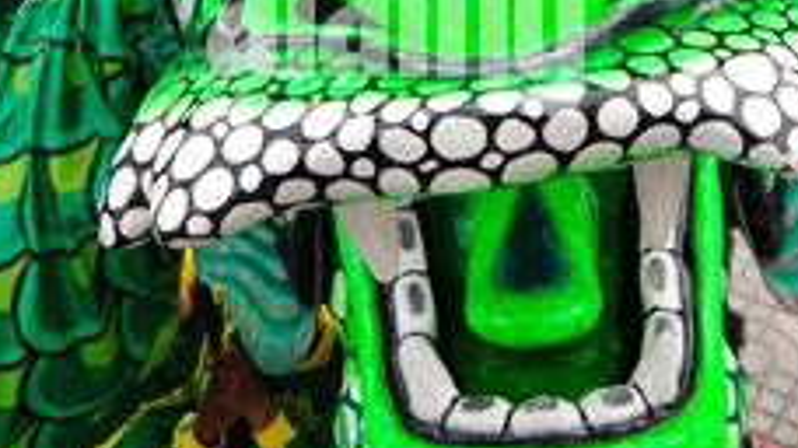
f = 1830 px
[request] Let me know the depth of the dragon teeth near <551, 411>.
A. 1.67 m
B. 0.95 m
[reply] A
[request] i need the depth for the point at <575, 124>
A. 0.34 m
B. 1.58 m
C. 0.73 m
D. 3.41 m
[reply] B
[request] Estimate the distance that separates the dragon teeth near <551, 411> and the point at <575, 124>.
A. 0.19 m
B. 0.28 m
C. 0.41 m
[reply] B
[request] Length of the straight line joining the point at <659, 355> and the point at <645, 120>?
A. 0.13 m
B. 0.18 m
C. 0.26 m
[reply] C
